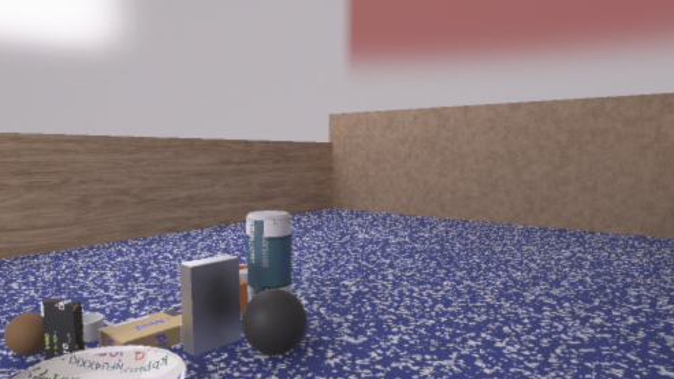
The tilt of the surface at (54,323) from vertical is 0 degrees.
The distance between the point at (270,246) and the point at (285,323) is 11 cm.
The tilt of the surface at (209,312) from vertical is 0 degrees.
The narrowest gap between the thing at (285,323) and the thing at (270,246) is 3 cm.
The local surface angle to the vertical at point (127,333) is 89 degrees.
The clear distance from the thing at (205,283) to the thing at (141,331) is 2 cm.
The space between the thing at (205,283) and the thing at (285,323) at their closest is 2 cm.
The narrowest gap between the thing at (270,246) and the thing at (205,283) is 3 cm.
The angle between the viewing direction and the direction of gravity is 86 degrees.
